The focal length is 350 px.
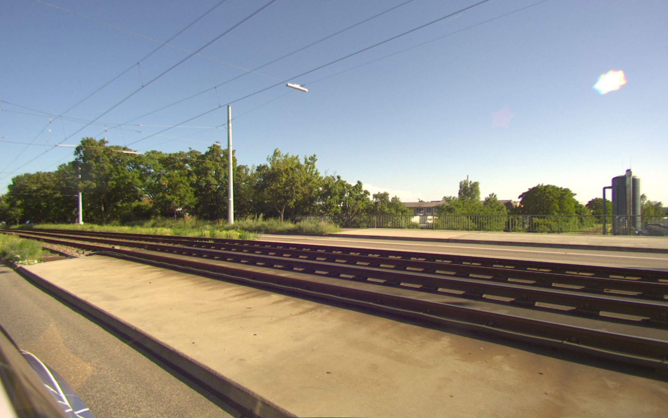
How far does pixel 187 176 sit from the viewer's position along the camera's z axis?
41.8 m

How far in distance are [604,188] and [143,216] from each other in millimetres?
77351

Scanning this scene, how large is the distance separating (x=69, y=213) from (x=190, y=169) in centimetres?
4500

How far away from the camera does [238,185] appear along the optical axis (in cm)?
4328

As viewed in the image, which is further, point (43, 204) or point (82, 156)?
point (43, 204)

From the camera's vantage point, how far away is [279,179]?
86.8ft

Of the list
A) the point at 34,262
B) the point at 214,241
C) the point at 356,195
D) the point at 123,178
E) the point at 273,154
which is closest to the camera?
the point at 34,262

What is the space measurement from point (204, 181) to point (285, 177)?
64.9 feet

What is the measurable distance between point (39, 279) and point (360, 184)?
1216 inches

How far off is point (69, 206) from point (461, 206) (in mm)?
76687

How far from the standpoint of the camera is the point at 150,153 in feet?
179

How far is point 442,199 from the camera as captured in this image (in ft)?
231

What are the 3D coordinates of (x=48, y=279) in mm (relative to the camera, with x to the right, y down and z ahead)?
(-6337, 1577, 7846)

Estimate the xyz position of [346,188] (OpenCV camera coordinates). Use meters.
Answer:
(1.95, -2.01, 38.36)

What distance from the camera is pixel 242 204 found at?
141 ft

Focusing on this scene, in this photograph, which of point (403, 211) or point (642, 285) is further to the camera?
point (403, 211)

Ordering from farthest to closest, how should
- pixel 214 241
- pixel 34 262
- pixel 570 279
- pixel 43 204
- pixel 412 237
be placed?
pixel 43 204 → pixel 412 237 → pixel 214 241 → pixel 34 262 → pixel 570 279

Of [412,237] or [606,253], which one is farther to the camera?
[412,237]

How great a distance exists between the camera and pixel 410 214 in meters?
29.2

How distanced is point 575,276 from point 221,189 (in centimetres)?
4382

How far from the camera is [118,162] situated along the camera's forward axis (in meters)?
54.7

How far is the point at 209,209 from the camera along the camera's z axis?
44387 millimetres

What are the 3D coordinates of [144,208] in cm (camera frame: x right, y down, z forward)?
(-3279, 13, 6160)
